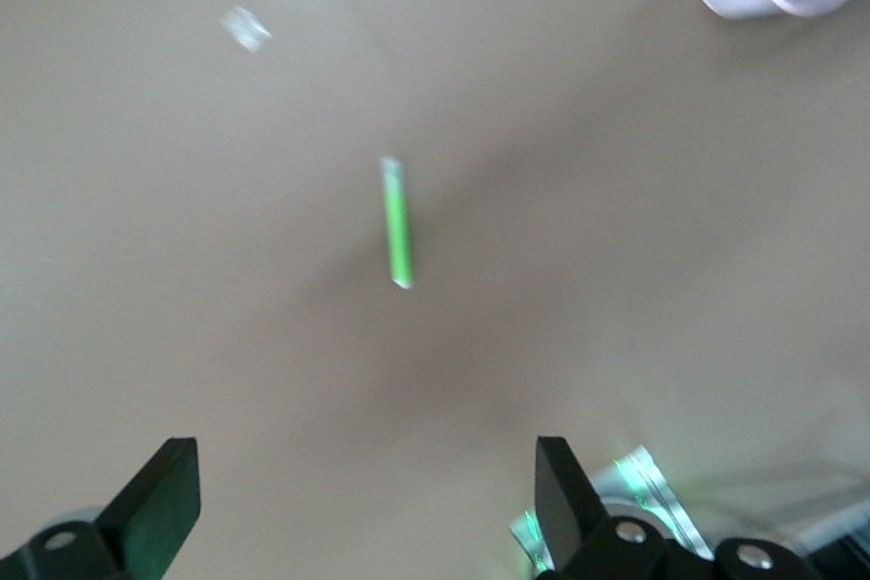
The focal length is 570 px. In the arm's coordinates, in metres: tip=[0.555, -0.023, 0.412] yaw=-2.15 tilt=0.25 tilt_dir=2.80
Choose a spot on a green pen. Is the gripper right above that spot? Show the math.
Green pen: pixel (392, 168)
Spot straight below the gripper: (368, 160)
Offset right in the image ≈ 0.024 m
Offset up in the image ≈ -0.007 m
Image right, in the arm's axes = (cos(yaw), sin(yaw)) = (cos(-2.15), sin(-2.15)) = (-0.547, -0.837)
Image up, in the arm's axes = (-sin(yaw), cos(yaw)) = (0.837, -0.547)
Move = offset right * image right + offset up * image up = 0.024 * (-0.547, -0.837) + (-0.007) * (0.837, -0.547) = (-0.019, -0.016) m
Goal = tip + move = (0.555, -0.023) + (-0.019, -0.016) = (0.536, -0.039) m
Distance to move = sqrt((-0.019)^2 + (-0.016)^2) = 0.025 m
Lined up (within 0.02 m)? 0.025 >= 0.02, so no
